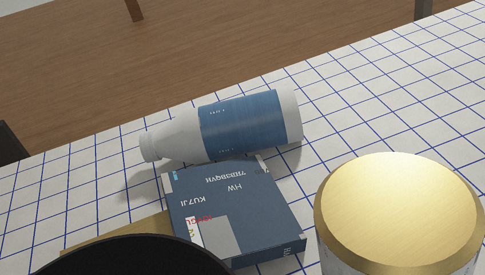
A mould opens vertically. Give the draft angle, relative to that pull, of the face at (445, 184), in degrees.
Approx. 90°.

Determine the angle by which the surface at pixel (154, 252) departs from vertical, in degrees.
Approx. 0°.

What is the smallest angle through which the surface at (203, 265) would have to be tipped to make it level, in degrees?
Approx. 89°.

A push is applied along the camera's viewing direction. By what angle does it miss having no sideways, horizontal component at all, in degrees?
Approx. 51°.

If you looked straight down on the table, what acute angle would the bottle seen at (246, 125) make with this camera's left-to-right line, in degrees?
Approx. 6°.

